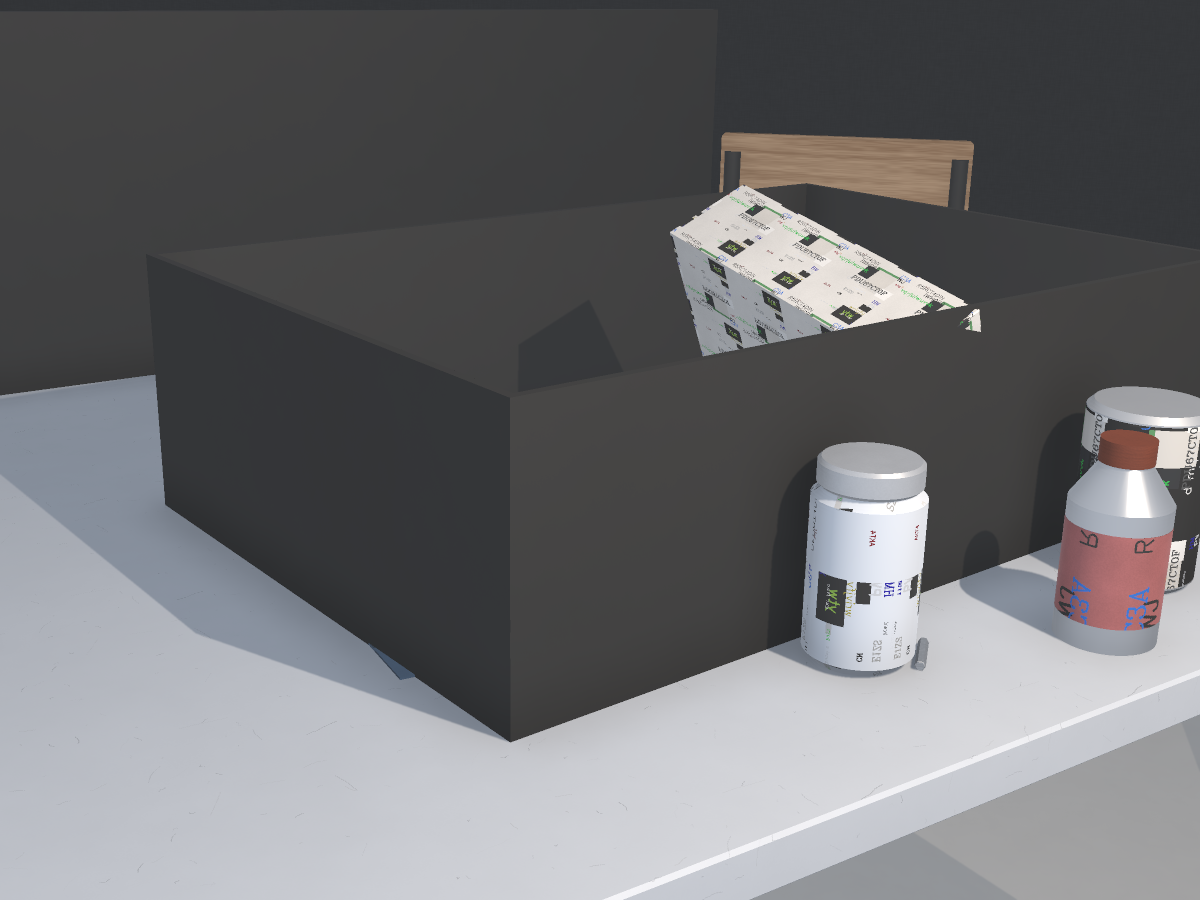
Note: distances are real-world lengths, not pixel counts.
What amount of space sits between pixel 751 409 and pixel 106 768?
0.351 m

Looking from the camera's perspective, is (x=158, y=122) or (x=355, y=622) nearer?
(x=355, y=622)

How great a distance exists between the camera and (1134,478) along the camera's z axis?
79.4 cm

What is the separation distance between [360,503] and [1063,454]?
448mm

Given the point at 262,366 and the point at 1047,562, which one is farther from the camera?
the point at 1047,562

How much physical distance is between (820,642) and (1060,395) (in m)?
0.260

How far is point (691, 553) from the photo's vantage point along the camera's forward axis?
29.78 inches

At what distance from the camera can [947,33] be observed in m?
3.377

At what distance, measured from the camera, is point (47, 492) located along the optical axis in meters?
1.026

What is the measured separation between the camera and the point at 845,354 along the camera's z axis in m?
0.791

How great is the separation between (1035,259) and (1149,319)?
0.585 ft

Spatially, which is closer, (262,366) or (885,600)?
(885,600)

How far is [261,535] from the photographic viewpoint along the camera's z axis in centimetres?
89.3

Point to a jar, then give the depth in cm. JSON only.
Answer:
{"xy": [864, 558], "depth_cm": 75.8}

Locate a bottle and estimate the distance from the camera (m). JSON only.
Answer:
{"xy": [1115, 550], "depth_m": 0.795}

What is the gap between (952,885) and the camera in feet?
6.362

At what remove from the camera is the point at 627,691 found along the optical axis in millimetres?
753

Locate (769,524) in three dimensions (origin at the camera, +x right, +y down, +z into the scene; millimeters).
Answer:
(89, 39, 788)

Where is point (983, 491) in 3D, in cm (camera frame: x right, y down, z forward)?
(23.0, 2.5, 90.2)
